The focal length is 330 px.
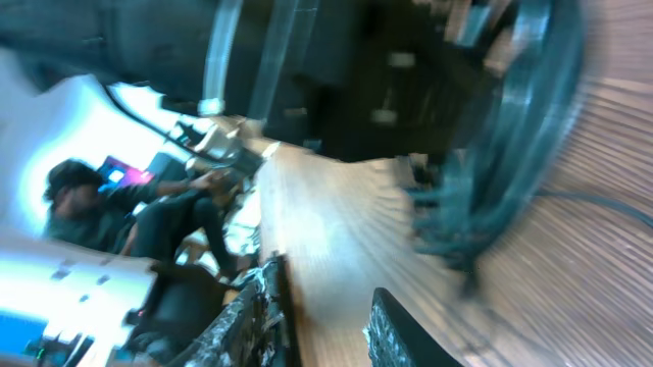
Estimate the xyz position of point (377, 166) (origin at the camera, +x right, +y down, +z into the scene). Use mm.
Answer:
(68, -19, 429)

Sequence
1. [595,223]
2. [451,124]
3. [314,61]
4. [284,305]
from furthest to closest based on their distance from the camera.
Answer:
[284,305] → [595,223] → [451,124] → [314,61]

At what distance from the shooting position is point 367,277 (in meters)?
0.337

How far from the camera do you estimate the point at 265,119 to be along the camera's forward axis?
91 millimetres

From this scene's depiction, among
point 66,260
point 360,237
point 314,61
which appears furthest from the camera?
point 360,237

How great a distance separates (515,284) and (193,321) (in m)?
0.262

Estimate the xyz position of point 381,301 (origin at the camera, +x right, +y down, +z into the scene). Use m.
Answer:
(0.014, 0.030, 0.083)

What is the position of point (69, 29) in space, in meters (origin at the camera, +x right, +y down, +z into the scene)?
(-0.083, -0.050, 0.107)

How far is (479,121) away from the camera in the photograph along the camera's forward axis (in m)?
0.138

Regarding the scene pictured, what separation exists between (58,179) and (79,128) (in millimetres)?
1718

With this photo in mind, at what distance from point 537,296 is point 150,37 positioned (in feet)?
0.801

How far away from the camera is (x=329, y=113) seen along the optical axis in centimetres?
11.5

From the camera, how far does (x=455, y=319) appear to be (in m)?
0.240

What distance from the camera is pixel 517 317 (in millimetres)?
207

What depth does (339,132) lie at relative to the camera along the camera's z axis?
11.9 cm

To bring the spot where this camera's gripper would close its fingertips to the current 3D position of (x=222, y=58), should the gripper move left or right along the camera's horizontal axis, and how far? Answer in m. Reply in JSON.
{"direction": "left", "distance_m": 0.033}

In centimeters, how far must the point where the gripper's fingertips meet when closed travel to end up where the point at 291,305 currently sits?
34.9

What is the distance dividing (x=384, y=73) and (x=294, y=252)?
15.84 inches

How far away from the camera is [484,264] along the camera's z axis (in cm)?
24.4

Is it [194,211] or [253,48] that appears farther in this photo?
[194,211]

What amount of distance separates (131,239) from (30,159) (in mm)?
1987

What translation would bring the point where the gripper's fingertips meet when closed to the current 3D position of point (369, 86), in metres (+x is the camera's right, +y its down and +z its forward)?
(0.016, -0.069, 0.023)

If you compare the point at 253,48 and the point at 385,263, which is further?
the point at 385,263

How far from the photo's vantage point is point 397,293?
0.967 feet

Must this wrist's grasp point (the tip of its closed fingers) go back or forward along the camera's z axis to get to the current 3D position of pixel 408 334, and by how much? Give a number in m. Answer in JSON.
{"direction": "back", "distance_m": 0.030}

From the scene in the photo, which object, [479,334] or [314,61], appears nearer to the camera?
[314,61]

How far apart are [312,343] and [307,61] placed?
0.335 meters
